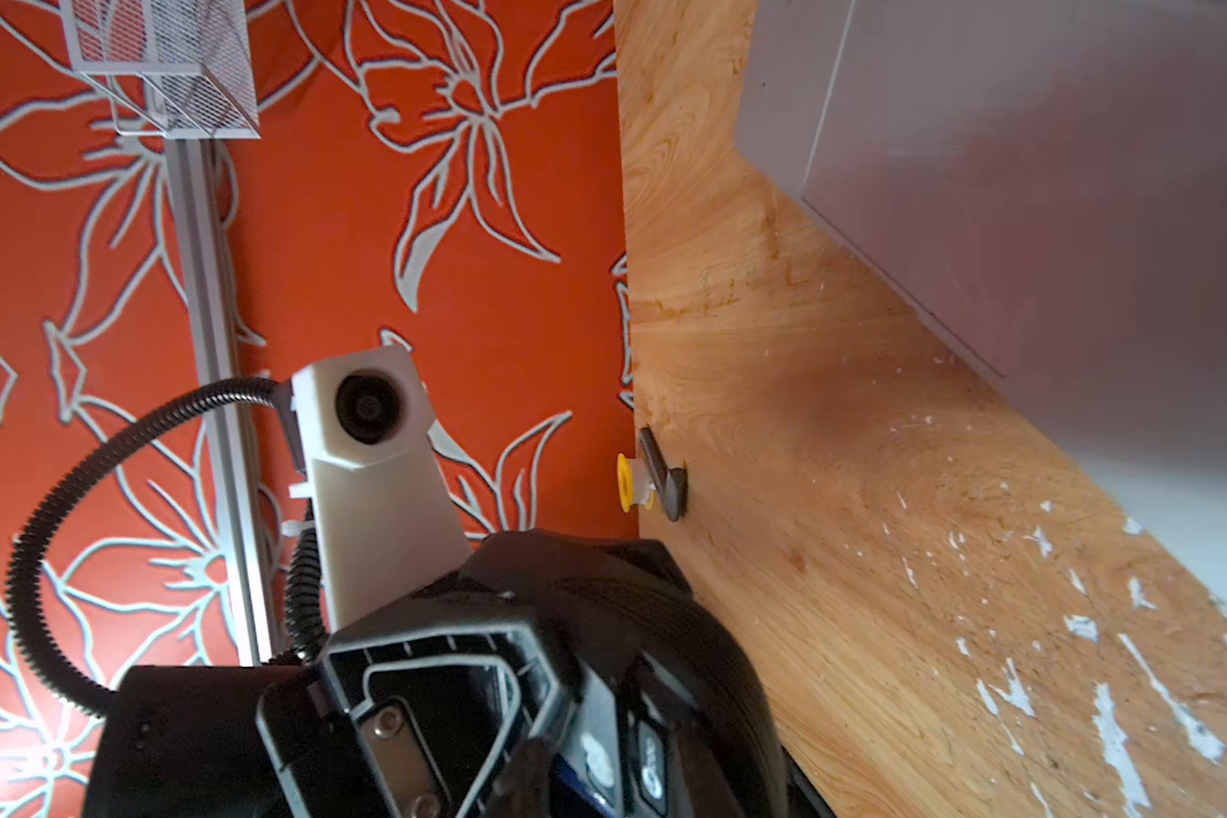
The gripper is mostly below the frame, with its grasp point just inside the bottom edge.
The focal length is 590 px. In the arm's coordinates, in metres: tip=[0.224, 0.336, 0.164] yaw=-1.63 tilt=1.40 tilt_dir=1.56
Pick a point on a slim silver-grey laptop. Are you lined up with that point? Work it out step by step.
Slim silver-grey laptop: pixel (1129, 133)
Going straight down, the gripper lands at: (648, 762)
Gap right in the image ≈ -0.073 m (as if seen from straight overhead; perspective puts the point's pixel right of the landing spot)
Gap up in the image ≈ 0.081 m
Image right, in the arm's axes = (cos(yaw), sin(yaw)) = (cos(-1.63), sin(-1.63)) = (-0.059, -0.998)
Image up, in the arm's axes = (-sin(yaw), cos(yaw)) = (0.998, -0.059)
Move = gap right × image right + gap up × image up = -0.073 × (-0.059, -0.998) + 0.081 × (0.998, -0.059) = (0.085, 0.068) m
Goal = tip + move = (0.224, 0.336) + (0.085, 0.068) = (0.309, 0.404) m
Length of the move = √(0.085² + 0.068²) = 0.109 m
Lined up (within 0.02 m)? 0.109 ≥ 0.02, so no
